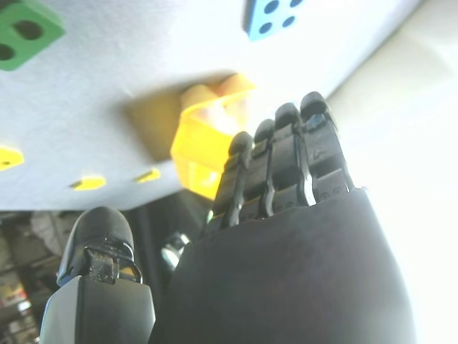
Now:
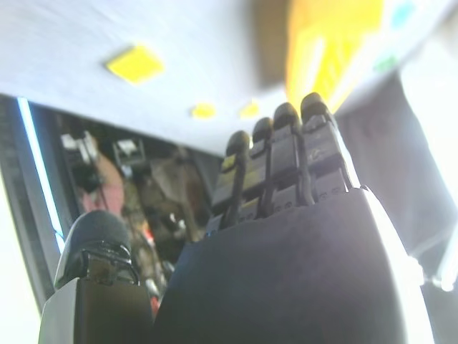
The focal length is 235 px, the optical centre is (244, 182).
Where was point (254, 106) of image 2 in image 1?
[152, 172]
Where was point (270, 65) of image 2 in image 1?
[166, 146]
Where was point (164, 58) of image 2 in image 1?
[34, 151]
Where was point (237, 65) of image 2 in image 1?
[129, 148]
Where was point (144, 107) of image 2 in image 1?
[7, 190]
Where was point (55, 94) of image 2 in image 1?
out of view
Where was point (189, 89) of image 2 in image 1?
[70, 170]
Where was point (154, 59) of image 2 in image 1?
[19, 155]
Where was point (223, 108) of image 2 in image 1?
[116, 178]
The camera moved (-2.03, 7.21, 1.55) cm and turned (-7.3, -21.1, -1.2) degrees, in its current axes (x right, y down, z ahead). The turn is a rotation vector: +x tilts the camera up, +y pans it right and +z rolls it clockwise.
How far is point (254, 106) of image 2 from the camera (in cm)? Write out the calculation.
In image 1: (152, 172)
Lens distortion: small
Without the rotation = (152, 172) rotated by (7.3, 21.1, 1.2) degrees = (243, 142)
Shift in y = 142 - 106 = 36 px
Pixels from centre = 142 - 182 = -40 px
Depth = (focal length · move down - pixels from centre · move ahead) / shift = (235 · 7.21 - (-40) · 1.55) / 36 = (1694.35 - (-62)) / 36 = 1756.35 / 36 = 48.8 cm
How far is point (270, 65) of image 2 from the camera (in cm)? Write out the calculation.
In image 1: (166, 146)
Lens distortion: small
Without the rotation = (166, 146) rotated by (7.3, 21.1, 1.2) degrees = (256, 116)
Shift in y = 116 - 65 = 51 px
Pixels from centre = 116 - 182 = -66 px
Depth = (focal length · move down - pixels from centre · move ahead) / shift = (235 · 7.21 - (-66) · 1.55) / 51 = (1694.35 - (-102.3)) / 51 = 1796.65 / 51 = 35.2 cm
